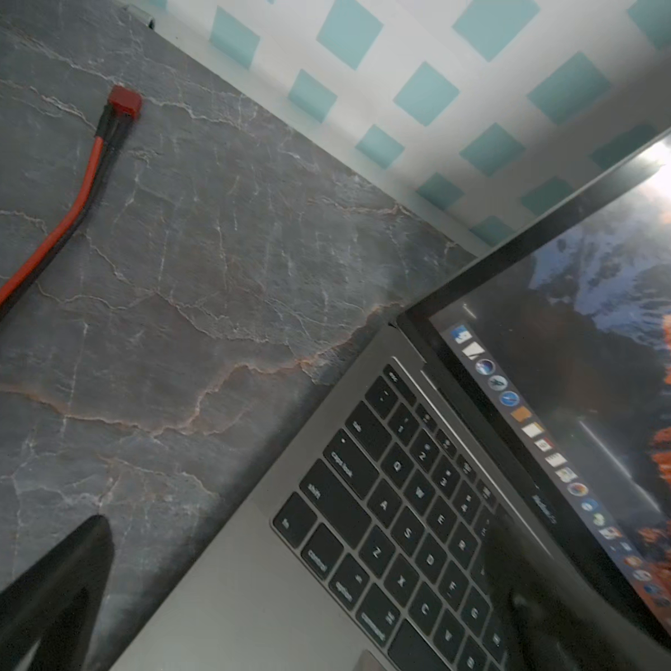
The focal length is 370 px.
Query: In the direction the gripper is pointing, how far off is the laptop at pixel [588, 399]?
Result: about 0.10 m
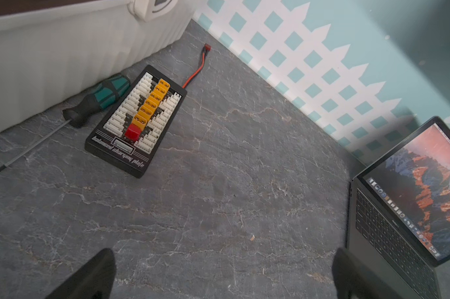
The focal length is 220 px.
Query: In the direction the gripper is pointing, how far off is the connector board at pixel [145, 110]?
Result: about 0.19 m
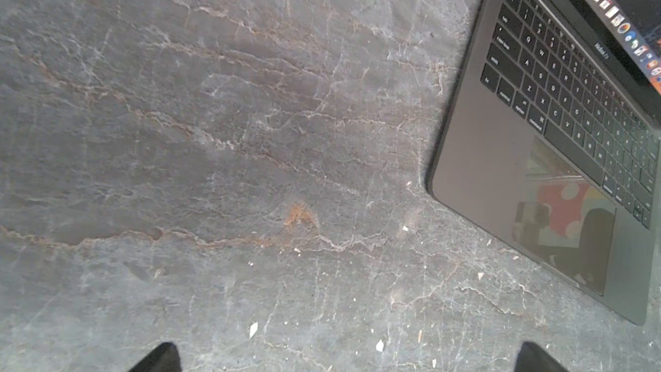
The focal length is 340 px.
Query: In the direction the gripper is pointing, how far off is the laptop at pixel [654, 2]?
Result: about 0.27 m
